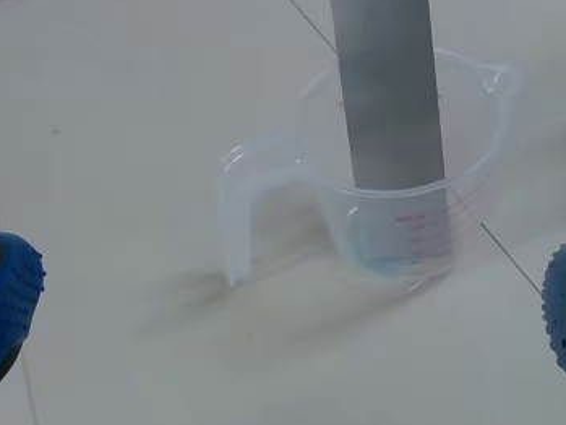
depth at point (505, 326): 30.7 centimetres
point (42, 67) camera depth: 47.6 centimetres
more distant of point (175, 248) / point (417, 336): point (175, 248)
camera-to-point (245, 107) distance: 42.3 centimetres
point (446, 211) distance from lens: 28.7 centimetres
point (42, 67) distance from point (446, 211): 33.5 centimetres
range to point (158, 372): 31.0 centimetres
